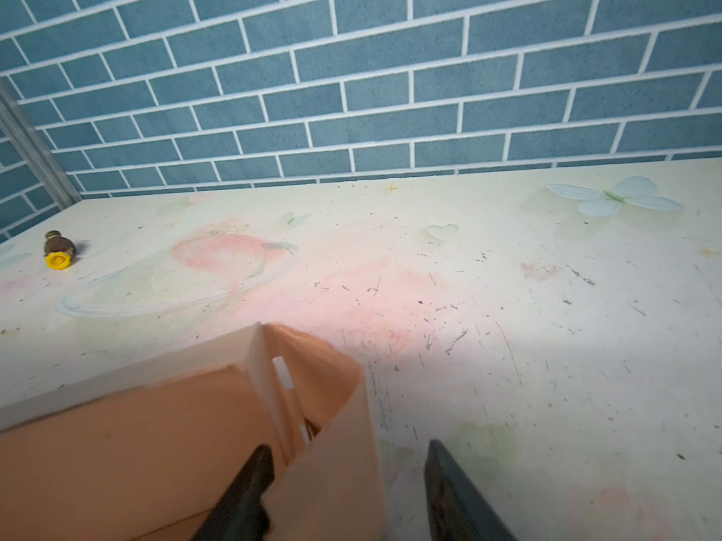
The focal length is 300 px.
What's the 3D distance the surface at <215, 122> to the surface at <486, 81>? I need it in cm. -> That's roughly 40.3 cm.
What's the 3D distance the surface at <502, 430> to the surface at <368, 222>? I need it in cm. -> That's roughly 25.8 cm.
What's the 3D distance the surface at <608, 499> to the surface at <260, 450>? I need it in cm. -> That's roughly 16.3 cm.
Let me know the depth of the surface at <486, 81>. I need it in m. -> Somewhere near 0.397 m.
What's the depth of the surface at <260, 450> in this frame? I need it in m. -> It's 0.085 m away.
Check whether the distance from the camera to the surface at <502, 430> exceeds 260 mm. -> No
